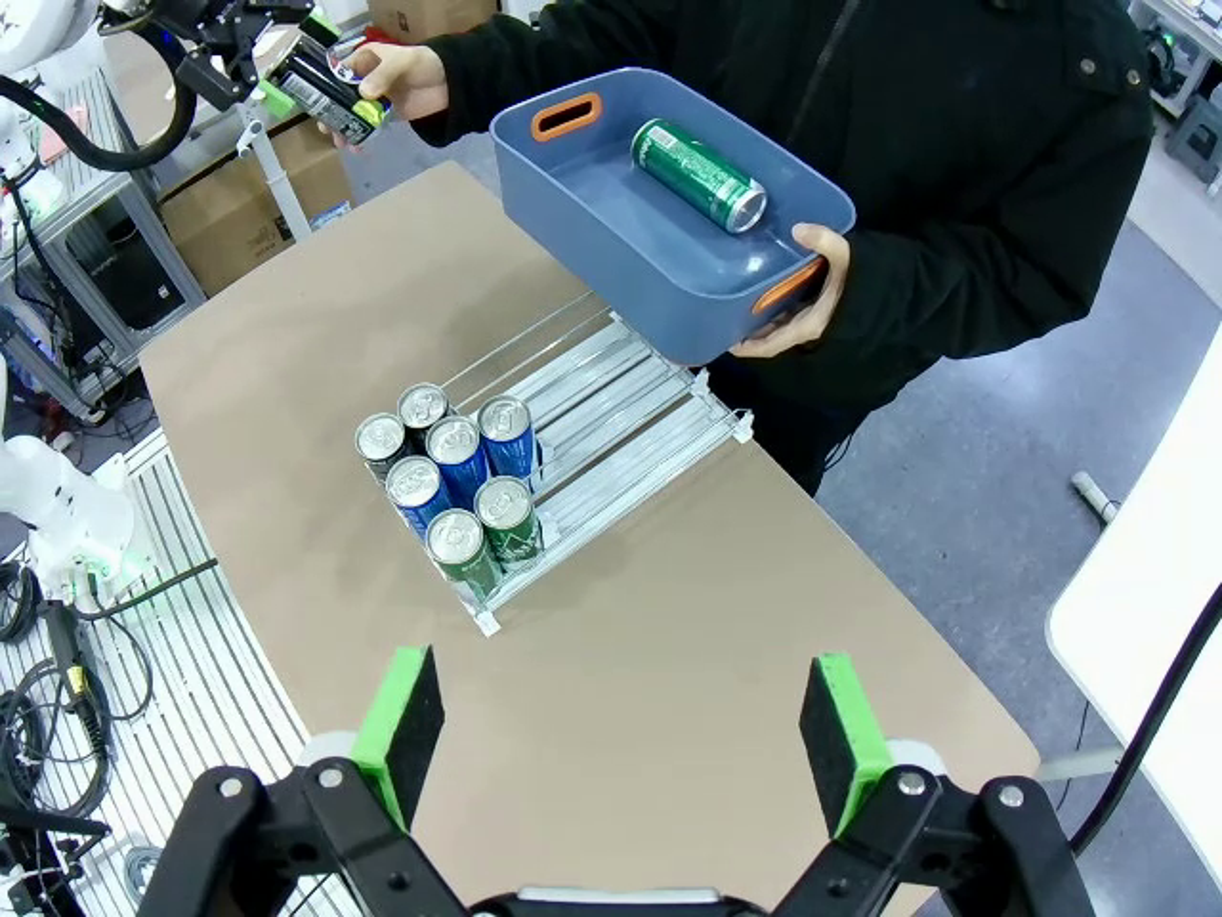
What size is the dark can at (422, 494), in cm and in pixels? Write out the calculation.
Real size ≈ 6.0 cm
Opposite edges: (398, 464), (438, 513)
Size in the image = sqrt((438 - 398)^2 + (513 - 464)^2) = 63 px
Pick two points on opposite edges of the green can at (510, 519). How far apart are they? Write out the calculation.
Real size ≈ 4.6 cm
Opposite edges: (485, 528), (534, 512)
Size in the image = sqrt((534 - 485)^2 + (528 - 512)^2) = 52 px
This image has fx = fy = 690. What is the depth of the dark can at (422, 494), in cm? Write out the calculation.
Distance = focal length * real size / size in the image = 690 * 6.0 / 63 = 65.7 cm
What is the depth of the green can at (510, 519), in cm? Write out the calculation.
Distance = focal length * real size / size in the image = 690 * 4.6 / 52 = 61.0 cm
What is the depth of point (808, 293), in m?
0.56
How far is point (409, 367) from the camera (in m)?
0.84
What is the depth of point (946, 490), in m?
1.76
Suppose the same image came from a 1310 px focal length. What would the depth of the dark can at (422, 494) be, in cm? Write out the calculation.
Distance = focal length * real size / size in the image = 1310 * 6.0 / 63 = 124.8 cm
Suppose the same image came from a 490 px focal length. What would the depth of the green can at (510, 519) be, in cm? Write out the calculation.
Distance = focal length * real size / size in the image = 490 * 4.6 / 52 = 43.3 cm
